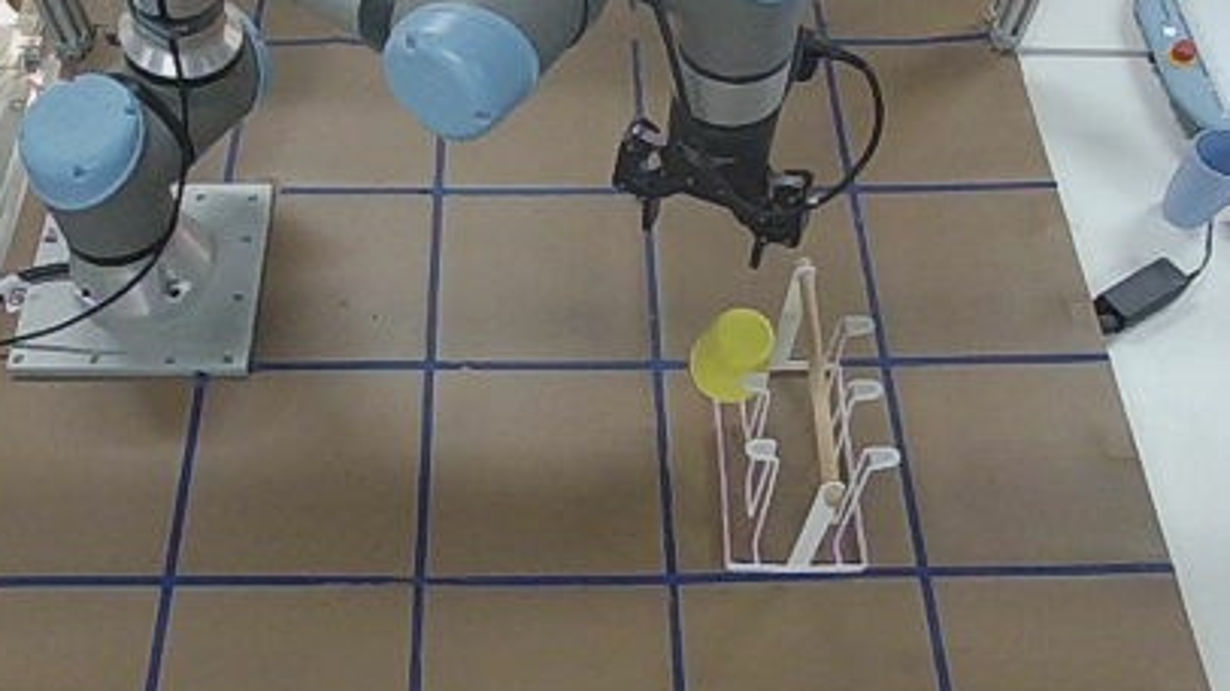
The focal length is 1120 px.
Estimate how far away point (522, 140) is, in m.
1.340
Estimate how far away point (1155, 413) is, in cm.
123.2
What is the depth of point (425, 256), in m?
1.252
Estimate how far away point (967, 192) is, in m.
1.296
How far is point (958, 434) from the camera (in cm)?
113.6
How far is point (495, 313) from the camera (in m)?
1.215
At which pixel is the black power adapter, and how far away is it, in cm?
(1152, 283), 129.6 cm
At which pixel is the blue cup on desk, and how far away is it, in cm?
(1213, 168), 129.8 cm
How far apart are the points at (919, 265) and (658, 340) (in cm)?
31.2
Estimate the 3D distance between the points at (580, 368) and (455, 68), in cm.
61.1
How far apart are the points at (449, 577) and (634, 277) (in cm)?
40.0
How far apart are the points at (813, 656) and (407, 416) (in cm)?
46.2
